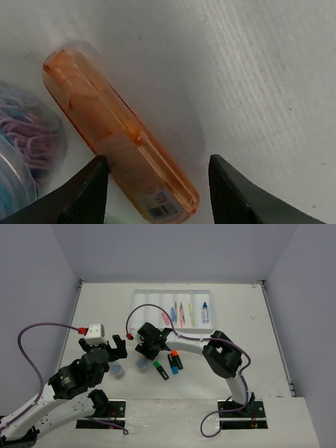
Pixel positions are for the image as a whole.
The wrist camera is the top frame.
[request] How wide is the orange translucent highlighter at <118, 149> where the fingers would close on it? Answer in inches. Leave out the unit.
[reply] 0.9
[request] So how long's the orange translucent highlighter at <118, 149>? Answer in inches. Leave out the unit.
[reply] 3.4
[request] how far away is the orange translucent highlighter at <118, 149> from the camera in this shot
Answer in inches. Leave out the unit.
[reply] 5.6
